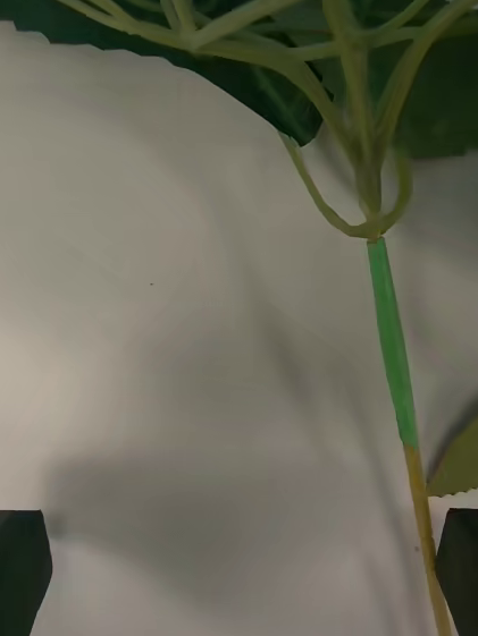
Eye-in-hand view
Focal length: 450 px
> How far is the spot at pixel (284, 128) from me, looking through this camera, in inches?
4.0
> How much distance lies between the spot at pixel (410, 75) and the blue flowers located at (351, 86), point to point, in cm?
1.4
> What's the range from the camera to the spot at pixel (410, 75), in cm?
9.6
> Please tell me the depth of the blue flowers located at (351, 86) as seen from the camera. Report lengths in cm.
9.6
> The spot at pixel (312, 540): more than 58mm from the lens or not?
yes
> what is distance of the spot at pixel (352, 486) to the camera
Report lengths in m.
0.119
